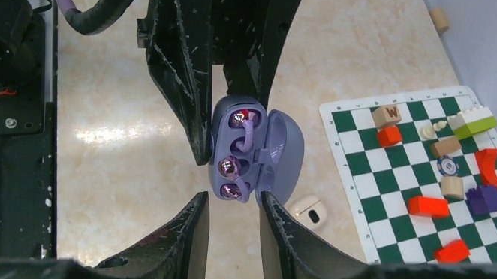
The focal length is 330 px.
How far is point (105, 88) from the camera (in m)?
0.483
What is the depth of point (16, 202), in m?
0.406
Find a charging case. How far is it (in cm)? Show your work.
Pixel: (272, 161)
Edges: (213, 147), (303, 154)
Size in pixels = √((303 - 213)² + (154 - 147)²) = 90 px
Real size ≈ 4.8 cm
Distance = focal length × real size / size in pixels = 330 × 4.8 / 90 = 17.6 cm
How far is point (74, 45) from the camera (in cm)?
49.7
